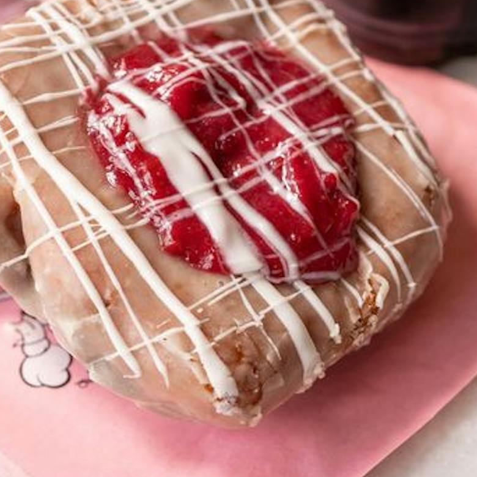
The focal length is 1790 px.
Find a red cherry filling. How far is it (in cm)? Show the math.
Position in the image: (231, 156)
Opposite edges: (112, 71), (354, 247)
Size in pixels = √((354 - 112)² + (247 - 71)²) = 299 px
Actual size ≈ 6.2 cm
Distance from the camera = focal length × actual size / size in pixels = 1790 × 6.2 / 299 = 37.1 cm
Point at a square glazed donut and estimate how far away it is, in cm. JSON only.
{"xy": [187, 180], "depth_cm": 36.3}
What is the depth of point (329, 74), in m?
0.40
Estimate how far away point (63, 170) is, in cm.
36.2
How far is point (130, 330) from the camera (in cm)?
35.2
